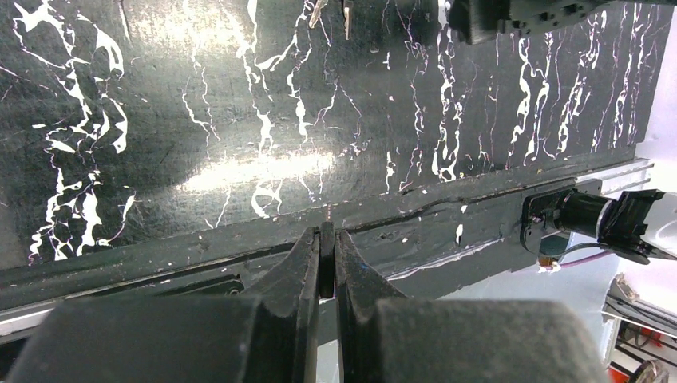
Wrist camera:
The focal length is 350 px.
When you look at this picture and think about how far things are from the camera, which would you say is nearer, the spot at pixel [436, 80] or the spot at pixel [540, 109]?
=> spot at pixel [436, 80]
The spot at pixel [108, 23] — depth? (in meters) Leave out the unit.
=> 0.22
Estimate the distance between the camera and the spot at pixel [177, 43]. (in meters) Leave out the unit.
=> 0.24
Guess how far the spot at pixel [356, 175] is from the lens. (in meters) Leave out the unit.
=> 0.34
Measure the straight-line distance from the spot at pixel [356, 175] to the spot at pixel [108, 23]. (in meters) Leave out the unit.
=> 0.23
